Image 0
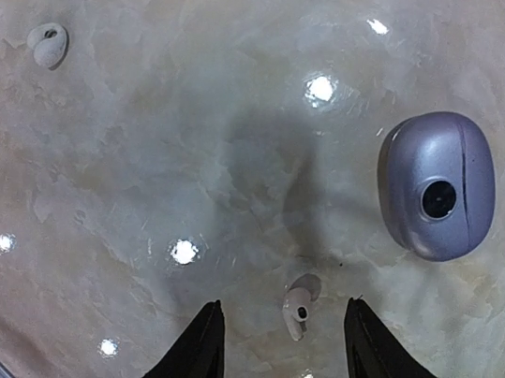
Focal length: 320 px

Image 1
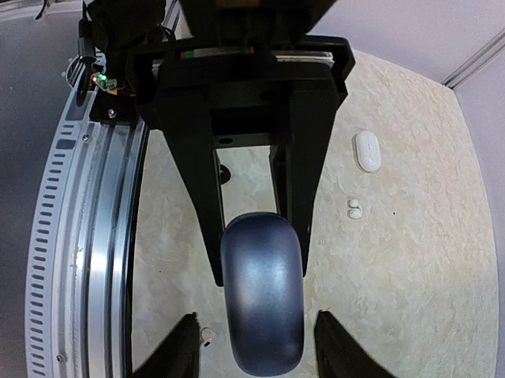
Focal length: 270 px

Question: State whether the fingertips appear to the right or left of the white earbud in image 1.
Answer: left

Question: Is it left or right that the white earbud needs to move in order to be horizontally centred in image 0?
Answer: right

